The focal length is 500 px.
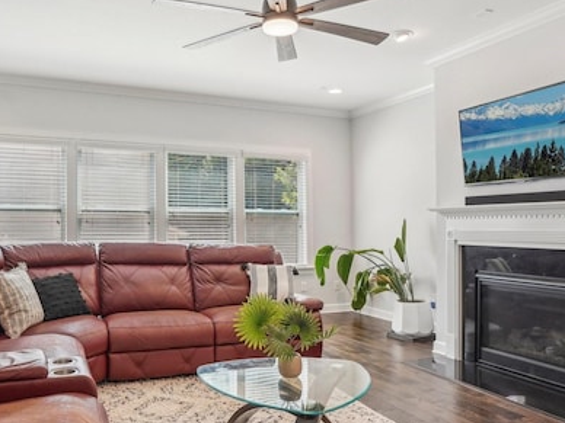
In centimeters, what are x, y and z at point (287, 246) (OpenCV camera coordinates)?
(5, 46, 651)

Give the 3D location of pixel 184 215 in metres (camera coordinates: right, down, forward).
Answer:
(-1.17, 0.06, 5.87)

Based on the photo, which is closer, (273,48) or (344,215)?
(273,48)

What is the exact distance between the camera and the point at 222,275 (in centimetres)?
440

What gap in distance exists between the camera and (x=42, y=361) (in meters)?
2.17

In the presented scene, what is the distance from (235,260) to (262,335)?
2.22 meters

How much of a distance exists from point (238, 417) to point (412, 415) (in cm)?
119

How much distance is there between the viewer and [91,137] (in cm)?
534

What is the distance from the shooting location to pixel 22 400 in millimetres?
1901

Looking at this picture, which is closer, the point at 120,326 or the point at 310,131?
the point at 120,326

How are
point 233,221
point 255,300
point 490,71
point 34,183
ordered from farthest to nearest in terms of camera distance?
point 233,221, point 34,183, point 490,71, point 255,300

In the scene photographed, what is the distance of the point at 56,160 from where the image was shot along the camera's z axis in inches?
205

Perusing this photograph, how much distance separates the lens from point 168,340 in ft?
11.9

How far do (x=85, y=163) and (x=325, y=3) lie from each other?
3.63 meters

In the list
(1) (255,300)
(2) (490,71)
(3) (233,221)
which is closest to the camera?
(1) (255,300)

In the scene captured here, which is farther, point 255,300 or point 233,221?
point 233,221

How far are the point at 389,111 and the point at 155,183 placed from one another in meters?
2.95

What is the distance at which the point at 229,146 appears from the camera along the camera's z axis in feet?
20.0

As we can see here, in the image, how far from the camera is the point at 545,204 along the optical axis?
3.58 metres

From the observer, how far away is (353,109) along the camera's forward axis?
679 cm

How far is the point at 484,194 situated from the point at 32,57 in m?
4.14

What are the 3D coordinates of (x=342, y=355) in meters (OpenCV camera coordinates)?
(0.53, 1.29, 4.48)

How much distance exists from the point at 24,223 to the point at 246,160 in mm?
2673
